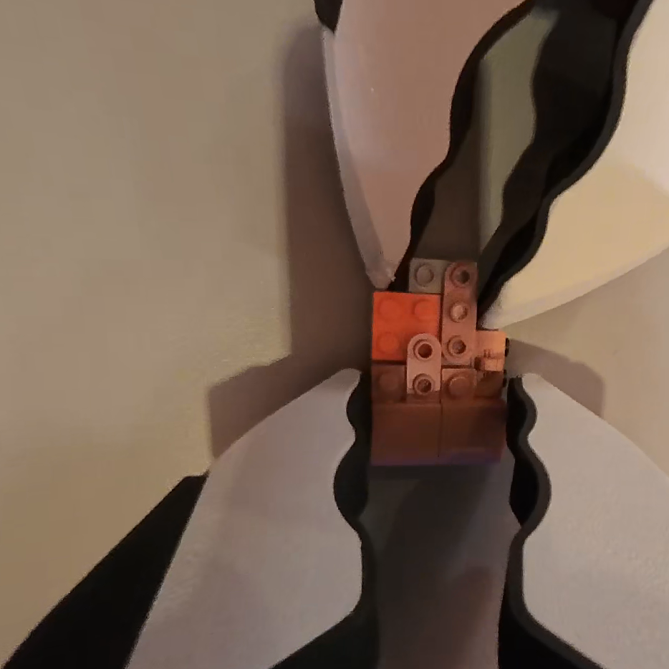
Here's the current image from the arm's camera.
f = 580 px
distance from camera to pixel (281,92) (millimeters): 150
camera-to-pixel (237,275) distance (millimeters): 151
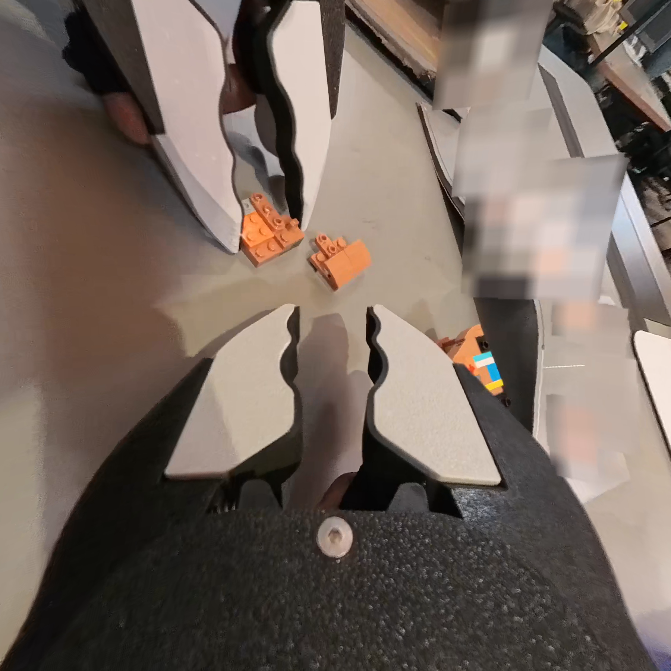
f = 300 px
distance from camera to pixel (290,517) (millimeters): 53
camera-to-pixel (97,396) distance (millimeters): 115
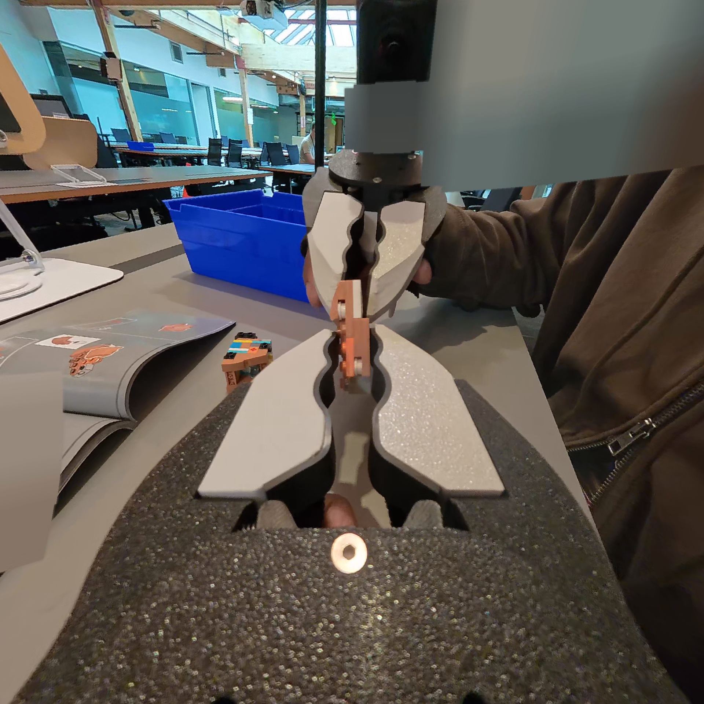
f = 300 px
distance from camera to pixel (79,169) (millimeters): 1566
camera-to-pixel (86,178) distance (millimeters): 1586
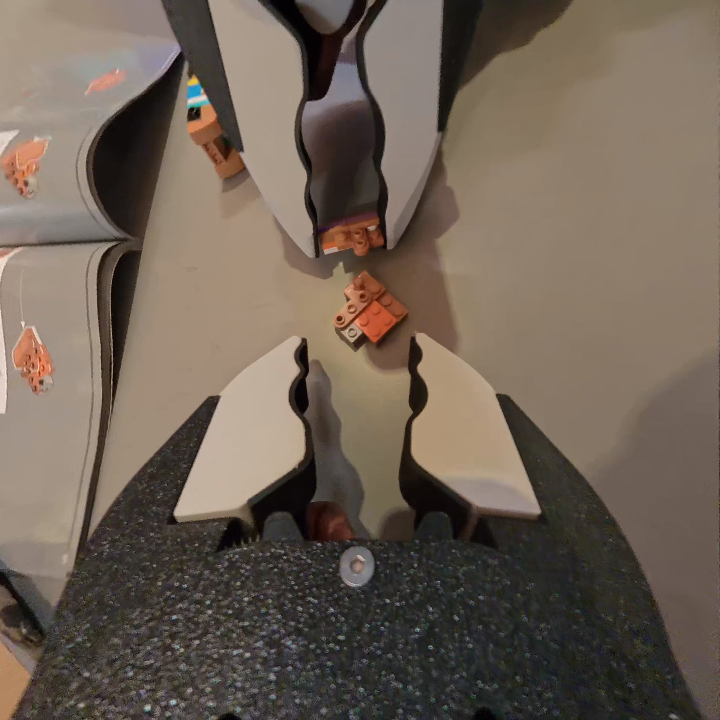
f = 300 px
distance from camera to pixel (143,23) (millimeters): 234
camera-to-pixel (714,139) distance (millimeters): 158
